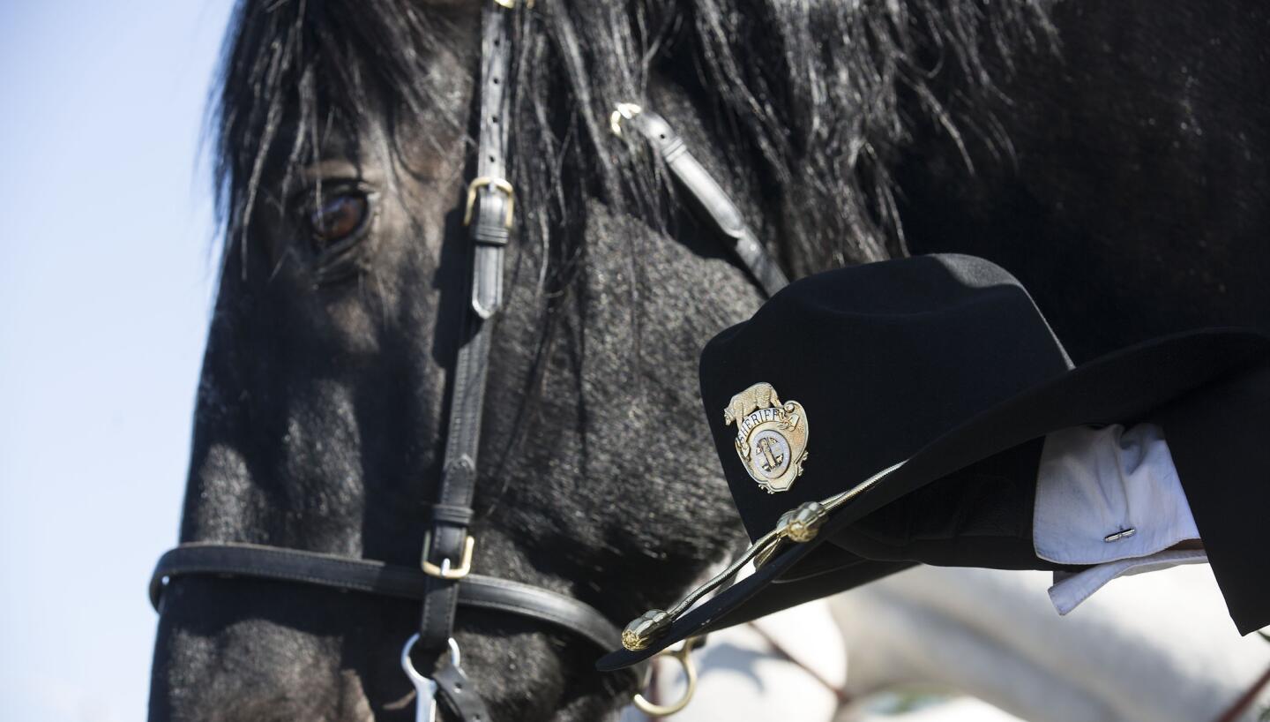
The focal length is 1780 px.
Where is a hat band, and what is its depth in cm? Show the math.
Pixel: (757, 553)
Edges: (623, 644), (902, 462)
Span in the image = sqrt((902 - 623)**2 + (644 - 462)**2) = 333 px
True span ~ 16.4 cm
Depth = focal length * true span / span in the image = 1780 * 16.4 / 333 = 87.7 cm
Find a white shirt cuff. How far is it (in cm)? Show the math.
Pixel: (1109, 507)
Edges: (1071, 609), (1134, 426)
Span in the image = sqrt((1134 - 1071)**2 + (609 - 426)**2) = 194 px
True span ~ 9.1 cm
Depth = focal length * true span / span in the image = 1780 * 9.1 / 194 = 83.5 cm
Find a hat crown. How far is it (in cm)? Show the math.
Pixel: (877, 366)
Edges: (712, 430), (1034, 305)
Span in the image = sqrt((1034 - 712)**2 + (430 - 305)**2) = 345 px
True span ~ 17.0 cm
Depth = focal length * true span / span in the image = 1780 * 17.0 / 345 = 87.7 cm
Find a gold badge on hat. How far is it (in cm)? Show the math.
Pixel: (768, 436)
Edges: (750, 387), (788, 488)
Span in the image = sqrt((788 - 750)**2 + (488 - 387)**2) = 108 px
True span ~ 5.5 cm
Depth = focal length * true span / span in the image = 1780 * 5.5 / 108 = 90.6 cm
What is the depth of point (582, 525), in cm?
120.6
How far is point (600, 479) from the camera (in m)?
1.20
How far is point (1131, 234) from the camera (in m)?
1.12
